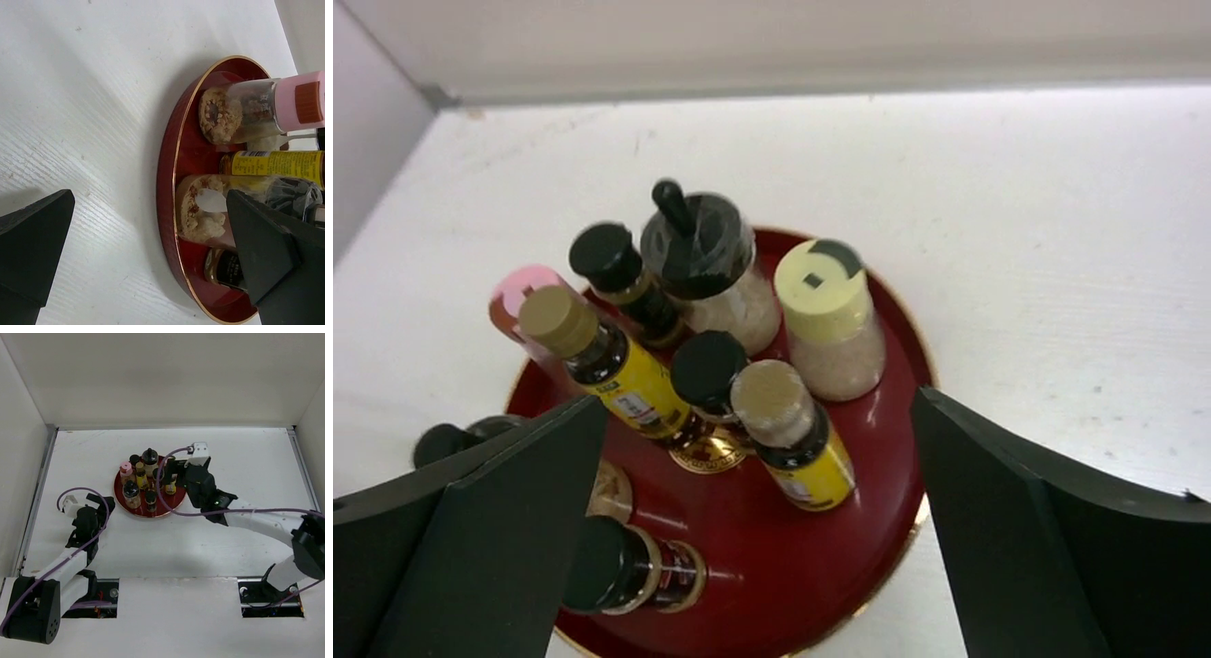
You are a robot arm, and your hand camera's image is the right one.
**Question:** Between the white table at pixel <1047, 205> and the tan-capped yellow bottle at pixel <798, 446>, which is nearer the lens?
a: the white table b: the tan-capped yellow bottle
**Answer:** b

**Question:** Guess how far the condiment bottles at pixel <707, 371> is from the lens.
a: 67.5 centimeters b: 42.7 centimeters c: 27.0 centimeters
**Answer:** c

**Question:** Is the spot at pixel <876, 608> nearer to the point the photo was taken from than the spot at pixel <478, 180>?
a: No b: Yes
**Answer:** b

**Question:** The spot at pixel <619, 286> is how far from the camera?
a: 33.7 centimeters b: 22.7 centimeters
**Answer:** a

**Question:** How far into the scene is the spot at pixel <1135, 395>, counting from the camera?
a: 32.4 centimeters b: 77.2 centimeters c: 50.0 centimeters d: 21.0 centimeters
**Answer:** a

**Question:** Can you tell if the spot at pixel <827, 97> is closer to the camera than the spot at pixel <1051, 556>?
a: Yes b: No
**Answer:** b

